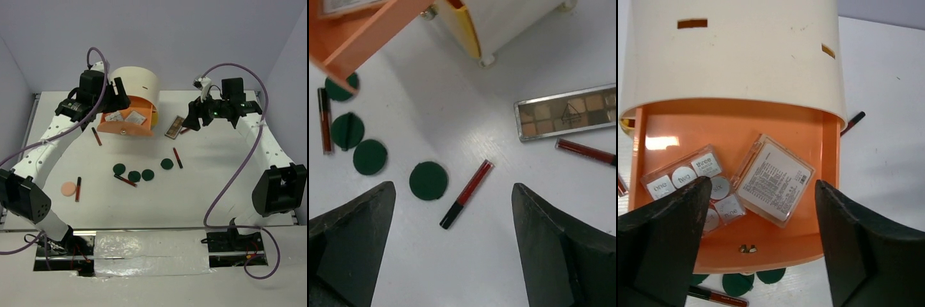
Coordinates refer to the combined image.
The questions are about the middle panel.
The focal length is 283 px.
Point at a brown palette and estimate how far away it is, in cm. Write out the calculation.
Position in the image: (571, 111)
Endpoints: (567, 92), (575, 133)
Size in the image = √((575 - 567)² + (133 - 92)²) = 42 px
Physical size ≈ 5.2 cm
Distance from the camera = focal length · physical size / size in the image = 283 · 5.2 / 42 = 35.0 cm
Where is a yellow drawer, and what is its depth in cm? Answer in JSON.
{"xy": [467, 33], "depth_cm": 24.1}
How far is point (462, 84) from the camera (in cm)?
38.8
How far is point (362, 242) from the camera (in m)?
0.10
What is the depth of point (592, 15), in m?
0.36
